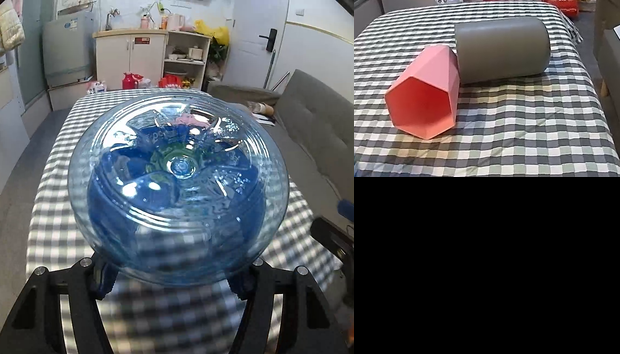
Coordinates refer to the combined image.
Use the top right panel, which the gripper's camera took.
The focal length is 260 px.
The grey cylindrical cup at (503, 50) — how long is it, in centimeters? -> 10.2
Tell me if the grey cylindrical cup at (503, 50) would slide into a 4.4 cm opening without touching the sides. -> no
The grey cylindrical cup at (503, 50) — depth, in centimeters? -> 27.2
In the actual world, the pink hexagonal cup at (427, 96) is how far from the grey cylindrical cup at (503, 50), in centimeters? -> 9.8
